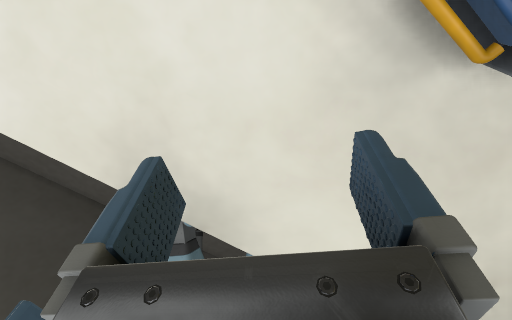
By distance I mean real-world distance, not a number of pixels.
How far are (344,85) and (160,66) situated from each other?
7.85 inches

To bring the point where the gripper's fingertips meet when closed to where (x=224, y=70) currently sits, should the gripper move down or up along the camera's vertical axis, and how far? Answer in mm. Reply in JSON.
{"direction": "up", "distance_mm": 103}

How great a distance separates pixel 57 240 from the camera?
1.447 metres

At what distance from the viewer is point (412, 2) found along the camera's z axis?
0.215m

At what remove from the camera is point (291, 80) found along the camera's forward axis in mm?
264

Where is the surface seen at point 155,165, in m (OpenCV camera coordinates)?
(-0.049, 0.003, 0.120)

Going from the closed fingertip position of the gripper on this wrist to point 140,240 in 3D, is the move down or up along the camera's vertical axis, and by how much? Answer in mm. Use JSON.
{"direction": "down", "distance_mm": 27}

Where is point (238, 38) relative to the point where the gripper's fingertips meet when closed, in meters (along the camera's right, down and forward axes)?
(-0.019, -0.127, 0.113)

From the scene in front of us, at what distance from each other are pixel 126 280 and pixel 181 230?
0.962m

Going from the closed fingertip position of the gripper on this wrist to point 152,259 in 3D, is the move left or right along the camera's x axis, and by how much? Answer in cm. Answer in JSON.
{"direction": "left", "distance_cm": 4.7}

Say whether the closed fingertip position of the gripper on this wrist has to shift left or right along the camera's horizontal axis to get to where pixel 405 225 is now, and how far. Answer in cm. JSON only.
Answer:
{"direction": "right", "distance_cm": 4.3}

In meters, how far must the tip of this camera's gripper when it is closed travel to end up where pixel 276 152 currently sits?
0.191

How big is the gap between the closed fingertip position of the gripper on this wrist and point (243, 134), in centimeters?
18.2

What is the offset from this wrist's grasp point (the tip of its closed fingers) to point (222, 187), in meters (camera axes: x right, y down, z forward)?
(-0.051, 0.034, 0.234)

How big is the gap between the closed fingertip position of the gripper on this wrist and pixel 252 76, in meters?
0.165

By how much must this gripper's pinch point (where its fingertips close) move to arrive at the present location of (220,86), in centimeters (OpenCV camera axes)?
(-4.1, -8.9, 14.3)

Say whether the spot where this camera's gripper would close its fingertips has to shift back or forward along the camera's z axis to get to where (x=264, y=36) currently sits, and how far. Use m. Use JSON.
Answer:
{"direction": "forward", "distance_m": 0.110}

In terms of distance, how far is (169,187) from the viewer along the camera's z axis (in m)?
0.129

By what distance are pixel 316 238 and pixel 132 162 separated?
12.37 inches

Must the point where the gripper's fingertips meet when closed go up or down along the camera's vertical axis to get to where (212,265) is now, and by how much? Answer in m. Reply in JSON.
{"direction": "down", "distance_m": 0.022}
